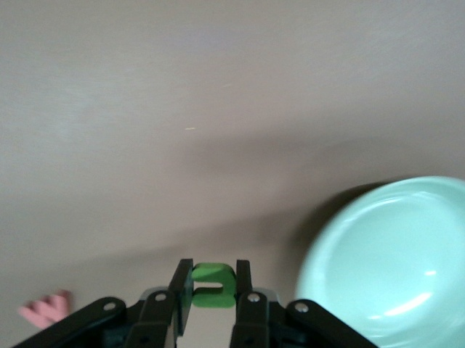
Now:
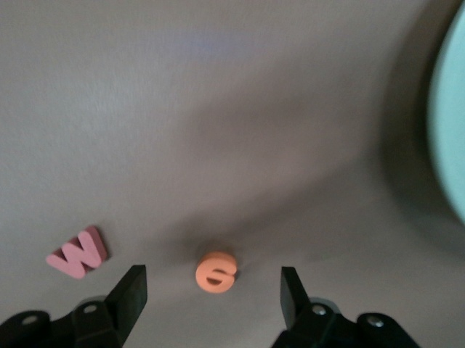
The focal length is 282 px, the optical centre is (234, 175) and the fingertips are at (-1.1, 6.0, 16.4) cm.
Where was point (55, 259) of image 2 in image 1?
[25, 310]
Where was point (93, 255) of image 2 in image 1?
[58, 313]
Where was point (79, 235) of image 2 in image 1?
[52, 297]
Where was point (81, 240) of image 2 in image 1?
[52, 301]
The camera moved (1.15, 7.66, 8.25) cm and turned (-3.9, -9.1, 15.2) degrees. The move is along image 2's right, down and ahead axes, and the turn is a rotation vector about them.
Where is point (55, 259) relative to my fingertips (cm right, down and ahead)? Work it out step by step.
Match in image 1: (25, 310)
Lens distortion: small
Corrected for the turn = (25, 310) rotated by (3.9, 9.1, -15.2) degrees = (126, 315)
Shift in x = 126 - 55 = 71 px
Pixels from centre = 126 - 234 = -108 px
Depth = (focal length × move right - pixels from centre × move ahead) / shift = (282 × 1.15 - (-108) × 8.25) / 71 = (324.3 - (-891)) / 71 = 1215.3 / 71 = 17.1 cm
Right of the camera = (x - centre x) × depth / focal length = (55 - 234) × 17.1 / 282 = -10.9 cm
Down from the camera = (y - centre y) × depth / focal length = (259 - 175) × 17.1 / 282 = 5.1 cm
From the fingertips = (right, down, depth) - fingertips = (-10.9, 5.1, 17.1) - (-1.1, 6.0, 16.4) = (-9.8, -0.9, 0.7) cm
Is that point where the fingertips would close? no
